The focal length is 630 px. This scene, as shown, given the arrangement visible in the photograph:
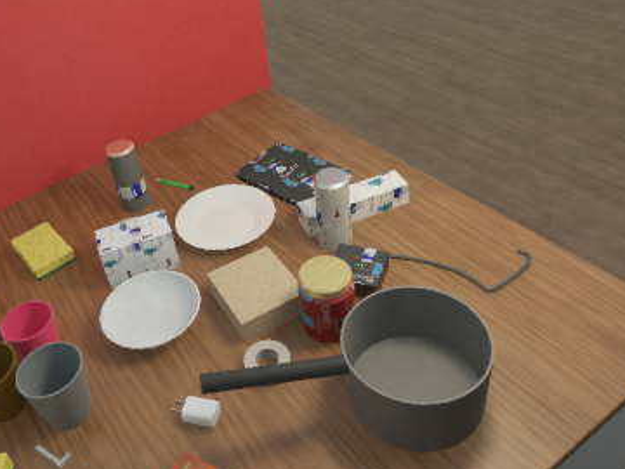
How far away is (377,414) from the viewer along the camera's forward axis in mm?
743

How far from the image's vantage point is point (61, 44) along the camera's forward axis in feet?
3.581

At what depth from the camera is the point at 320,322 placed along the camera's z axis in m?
0.852

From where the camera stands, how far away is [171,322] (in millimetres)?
925

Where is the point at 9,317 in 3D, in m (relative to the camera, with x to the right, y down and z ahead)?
(-0.427, 0.118, 0.855)

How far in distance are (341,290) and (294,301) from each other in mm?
101

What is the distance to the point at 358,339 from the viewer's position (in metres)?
0.841

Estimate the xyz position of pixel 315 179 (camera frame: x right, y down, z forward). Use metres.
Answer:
(0.003, -0.083, 0.945)

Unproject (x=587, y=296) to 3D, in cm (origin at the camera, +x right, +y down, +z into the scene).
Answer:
(36.9, 8.0, 92.1)

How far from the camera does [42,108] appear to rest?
112.9 cm

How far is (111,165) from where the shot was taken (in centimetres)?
106.2

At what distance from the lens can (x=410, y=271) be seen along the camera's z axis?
97.6cm

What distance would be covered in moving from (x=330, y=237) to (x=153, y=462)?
415mm

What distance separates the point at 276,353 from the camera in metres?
0.857

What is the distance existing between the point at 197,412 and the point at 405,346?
0.936 ft
